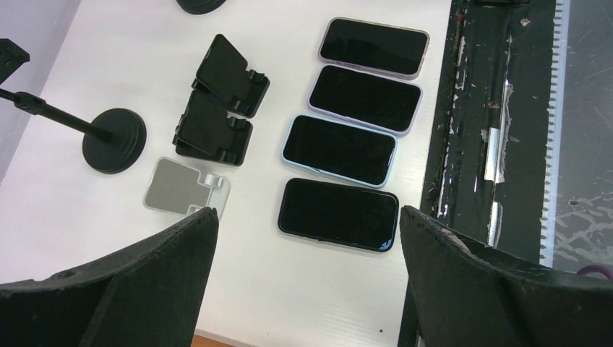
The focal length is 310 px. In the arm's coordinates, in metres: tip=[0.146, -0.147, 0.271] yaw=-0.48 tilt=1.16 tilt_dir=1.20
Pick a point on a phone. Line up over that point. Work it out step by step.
Phone: pixel (337, 213)
Going straight down, the gripper lands at: (356, 241)
Offset right in the image ≈ -0.023 m
Offset up in the image ≈ 0.035 m
Image right, in the arm's axes = (cos(yaw), sin(yaw)) = (cos(-0.48), sin(-0.48)) = (0.887, -0.462)
Image up, in the arm's axes = (-sin(yaw), cos(yaw)) = (0.462, 0.887)
Move = offset right · image right + offset up · image up = -0.023 · (0.887, -0.462) + 0.035 · (0.462, 0.887) = (-0.004, 0.042) m
Goal = tip + move = (0.146, -0.147) + (-0.004, 0.042) = (0.142, -0.105) m
Distance to move = √((-0.004)² + 0.042²) = 0.042 m
Lined up to begin with (within 0.02 m)? 0.042 ≥ 0.02, so no
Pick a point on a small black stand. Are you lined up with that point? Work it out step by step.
Small black stand: pixel (235, 86)
Going straight down, the gripper lands at: (356, 241)
Offset right in the image ≈ -0.160 m
Offset up in the image ≈ 0.218 m
Image right, in the arm's axes = (cos(yaw), sin(yaw)) = (cos(-0.48), sin(-0.48)) = (0.887, -0.462)
Image up, in the arm's axes = (-sin(yaw), cos(yaw)) = (0.462, 0.887)
Move = offset right · image right + offset up · image up = -0.160 · (0.887, -0.462) + 0.218 · (0.462, 0.887) = (-0.041, 0.267) m
Goal = tip + move = (0.146, -0.147) + (-0.041, 0.267) = (0.105, 0.120) m
Distance to move = √((-0.041)² + 0.267²) = 0.270 m
Lined up (within 0.02 m)? 0.270 ≥ 0.02, so no
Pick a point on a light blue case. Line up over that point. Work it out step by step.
Light blue case: pixel (332, 121)
Going straight down, the gripper lands at: (356, 241)
Offset right in the image ≈ -0.025 m
Offset up in the image ≈ 0.164 m
Image right, in the arm's axes = (cos(yaw), sin(yaw)) = (cos(-0.48), sin(-0.48)) = (0.887, -0.462)
Image up, in the arm's axes = (-sin(yaw), cos(yaw)) = (0.462, 0.887)
Move = offset right · image right + offset up · image up = -0.025 · (0.887, -0.462) + 0.164 · (0.462, 0.887) = (0.054, 0.157) m
Goal = tip + move = (0.146, -0.147) + (0.054, 0.157) = (0.200, 0.010) m
Distance to move = √(0.054² + 0.157²) = 0.166 m
Lined up to begin with (within 0.02 m)? 0.166 ≥ 0.02, so no
